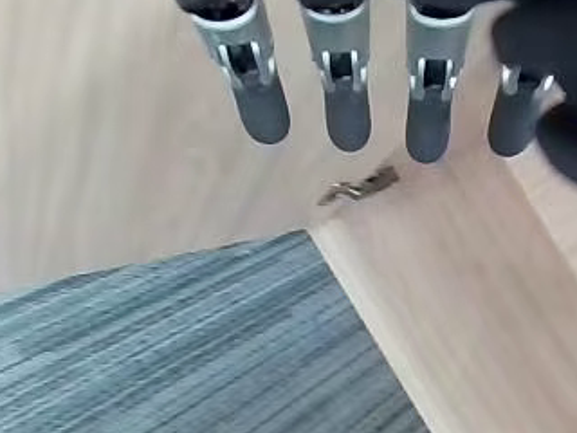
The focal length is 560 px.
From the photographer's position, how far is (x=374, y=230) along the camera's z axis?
2.053 feet

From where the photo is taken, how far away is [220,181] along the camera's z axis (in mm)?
517

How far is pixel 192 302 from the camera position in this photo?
0.623 m

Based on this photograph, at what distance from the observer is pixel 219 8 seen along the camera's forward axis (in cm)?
12.8

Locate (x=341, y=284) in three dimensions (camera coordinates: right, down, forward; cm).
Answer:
(6.5, 8.3, 67.9)

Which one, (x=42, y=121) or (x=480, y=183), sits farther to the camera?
(x=480, y=183)

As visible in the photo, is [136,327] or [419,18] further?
[136,327]

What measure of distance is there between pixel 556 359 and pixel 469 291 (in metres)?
0.137

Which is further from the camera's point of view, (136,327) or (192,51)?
(136,327)

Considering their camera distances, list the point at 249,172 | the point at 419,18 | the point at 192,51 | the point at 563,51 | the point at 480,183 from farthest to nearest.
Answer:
the point at 480,183, the point at 249,172, the point at 192,51, the point at 419,18, the point at 563,51

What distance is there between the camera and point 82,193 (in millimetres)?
434

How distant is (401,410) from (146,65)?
1.624ft

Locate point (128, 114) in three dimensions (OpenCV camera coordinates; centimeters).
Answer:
(-9.3, -5.9, 36.0)

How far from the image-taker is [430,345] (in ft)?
1.983

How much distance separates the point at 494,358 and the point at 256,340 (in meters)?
0.271

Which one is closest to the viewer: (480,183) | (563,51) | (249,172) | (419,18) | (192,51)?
(563,51)

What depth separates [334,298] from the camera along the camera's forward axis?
0.677 m

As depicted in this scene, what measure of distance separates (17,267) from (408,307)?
380 millimetres

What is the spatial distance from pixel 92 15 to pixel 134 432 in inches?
16.26

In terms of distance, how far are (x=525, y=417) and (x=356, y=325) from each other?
22.1 cm

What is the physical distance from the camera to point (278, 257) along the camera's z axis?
675 mm

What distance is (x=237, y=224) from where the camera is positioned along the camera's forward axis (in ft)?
2.039

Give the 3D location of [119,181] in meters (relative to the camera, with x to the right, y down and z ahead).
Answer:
(-0.121, -0.024, 0.438)
